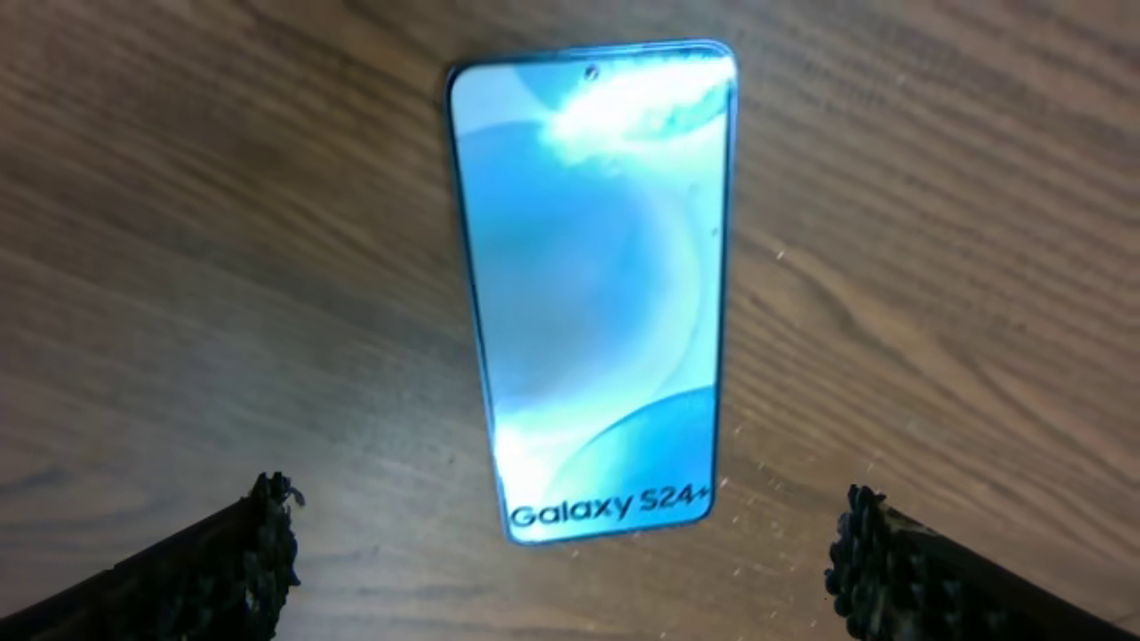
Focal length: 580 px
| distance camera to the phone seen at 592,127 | 0.150 m |
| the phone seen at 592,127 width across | 0.075 m |
